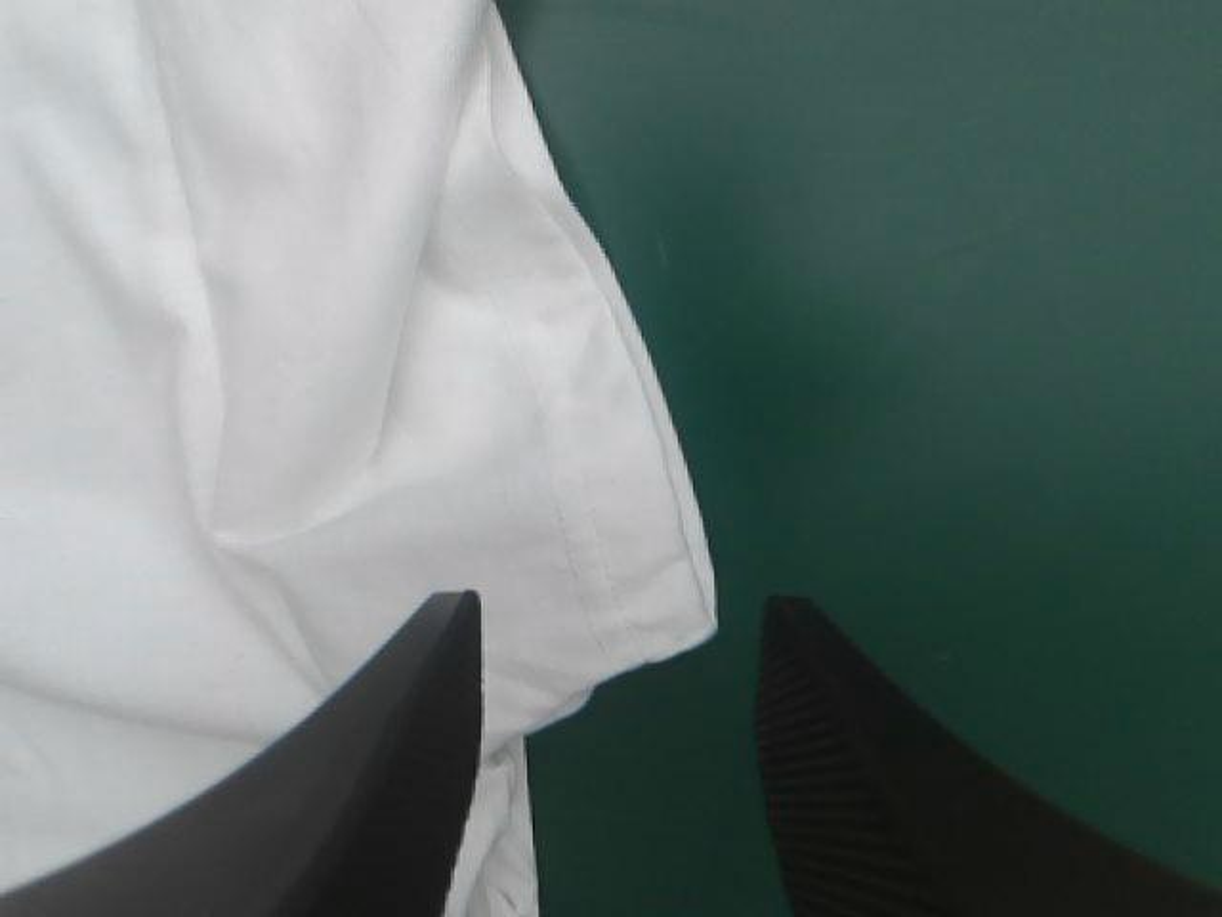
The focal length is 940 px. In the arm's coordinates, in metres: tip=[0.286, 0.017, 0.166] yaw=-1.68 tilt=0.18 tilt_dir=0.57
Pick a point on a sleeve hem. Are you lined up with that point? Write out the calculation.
Sleeve hem: pixel (631, 495)
Going straight down, the gripper lands at: (652, 512)
Gap right in the image ~ -0.004 m
Gap up in the image ~ 0.003 m
Image right, in the arm's axes = (cos(yaw), sin(yaw)) = (cos(-1.68), sin(-1.68)) = (-0.109, -0.994)
Image up, in the arm's axes = (-sin(yaw), cos(yaw)) = (0.994, -0.109)
Move = gap right * image right + gap up * image up = -0.004 * (-0.109, -0.994) + 0.003 * (0.994, -0.109) = (0.003, 0.004) m
Target = tip + move = (0.286, 0.017) + (0.003, 0.004) = (0.289, 0.021) m
Distance to move = sqrt(0.003**2 + 0.004**2) = 0.005 m
Lined up (within 0.02 m)? 0.005 < 0.02, so yes
